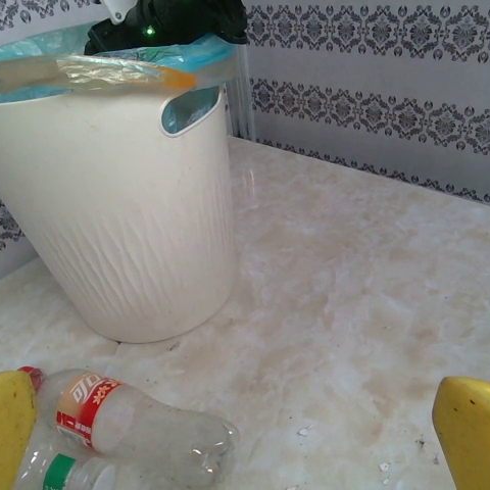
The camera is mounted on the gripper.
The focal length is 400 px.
In the gripper's forward direction, the gap from the tips to the bin at (106, 214) measures 251 mm.
The gripper's remaining advance to be level with the green-label bottle at (64, 473) is 145 mm.
Relative to the jaws, the side-to-side position of the bin at (106, 214) is 109 mm left.
To be in line with the green-label bottle at (64, 473), the fingertips should slide 140 mm left.
In the end effector frame, the vertical misalignment between the approach axis and the green-label bottle at (64, 473) is 241 mm down.
